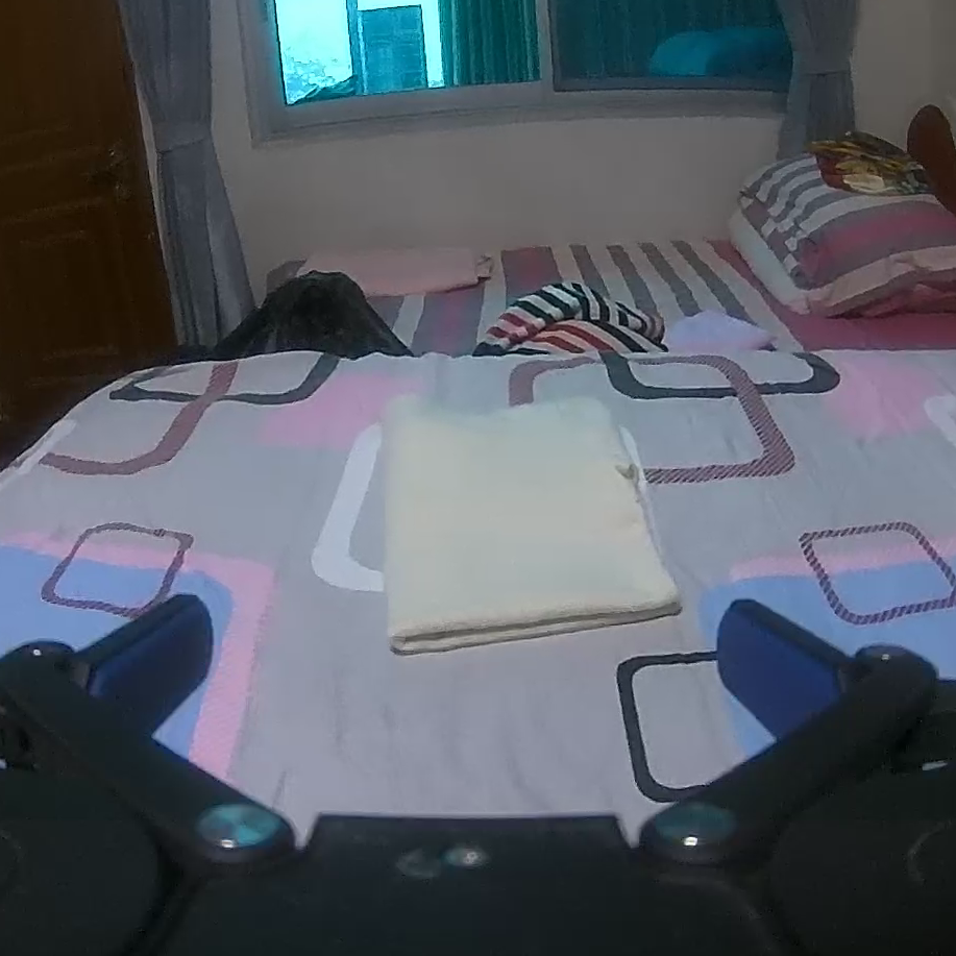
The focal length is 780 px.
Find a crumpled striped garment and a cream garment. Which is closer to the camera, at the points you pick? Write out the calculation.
Crumpled striped garment: pixel (572, 322), depth ≈ 129.2 cm
Cream garment: pixel (519, 518), depth ≈ 55.4 cm
Comparison: 55.4 < 129.2
Closer: cream garment
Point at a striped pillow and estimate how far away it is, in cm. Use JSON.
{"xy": [864, 233], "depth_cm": 159.3}
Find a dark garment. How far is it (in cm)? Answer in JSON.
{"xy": [312, 322], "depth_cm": 122.7}
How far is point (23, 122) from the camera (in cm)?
209.0
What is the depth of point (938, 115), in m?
1.851
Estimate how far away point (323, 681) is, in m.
0.447
